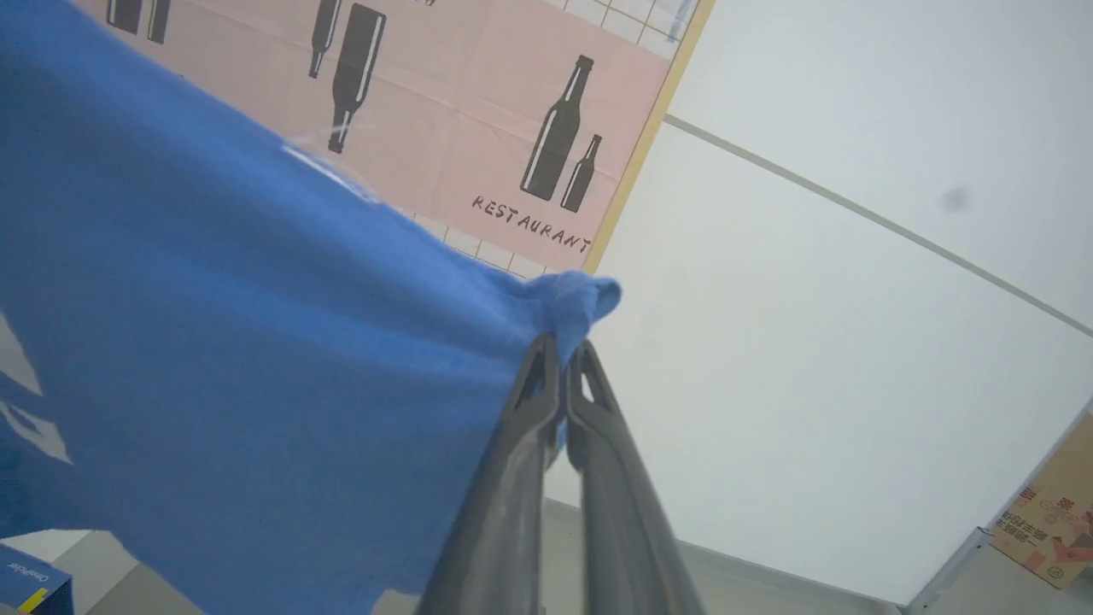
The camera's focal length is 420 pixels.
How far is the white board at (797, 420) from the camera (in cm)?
81.8
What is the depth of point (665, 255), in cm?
68.7
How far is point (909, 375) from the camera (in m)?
0.745
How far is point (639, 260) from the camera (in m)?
0.691
